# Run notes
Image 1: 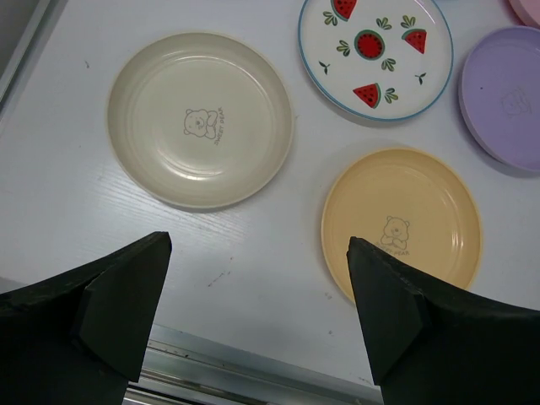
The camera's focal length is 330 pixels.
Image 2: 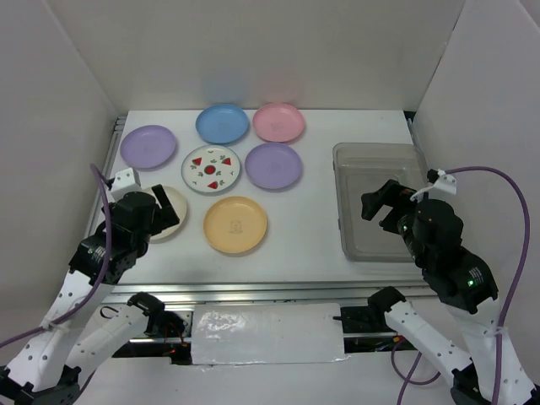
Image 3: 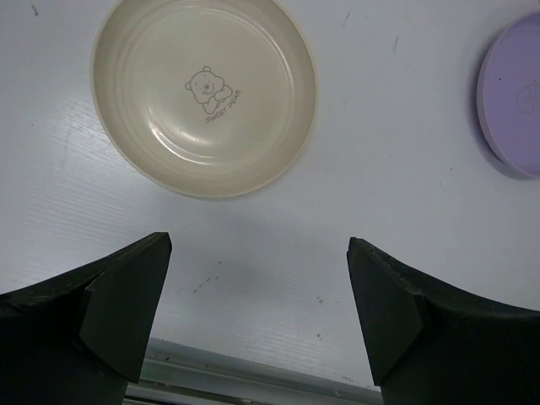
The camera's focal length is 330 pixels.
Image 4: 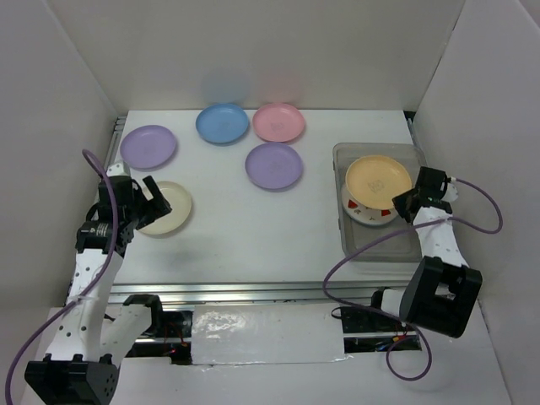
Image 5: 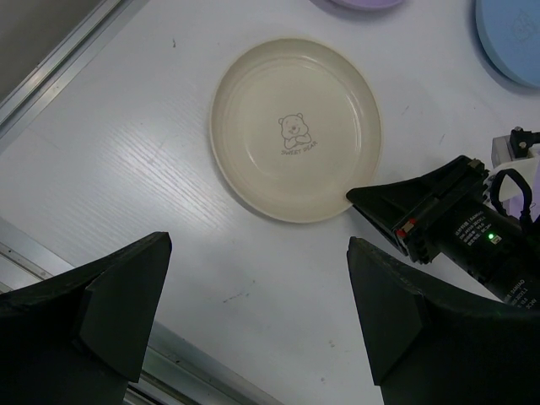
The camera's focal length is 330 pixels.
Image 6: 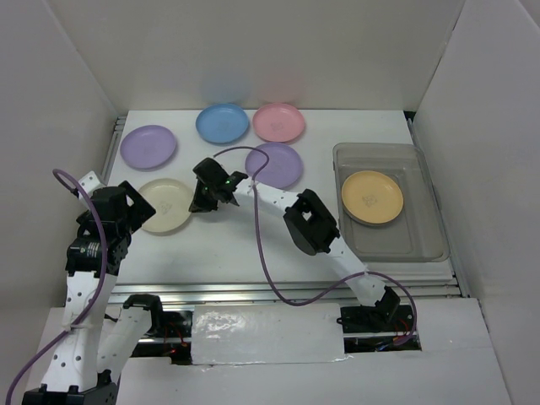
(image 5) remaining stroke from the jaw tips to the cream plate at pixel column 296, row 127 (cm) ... 22.9
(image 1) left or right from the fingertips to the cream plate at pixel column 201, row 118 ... left
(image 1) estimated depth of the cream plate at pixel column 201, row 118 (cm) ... 37.6
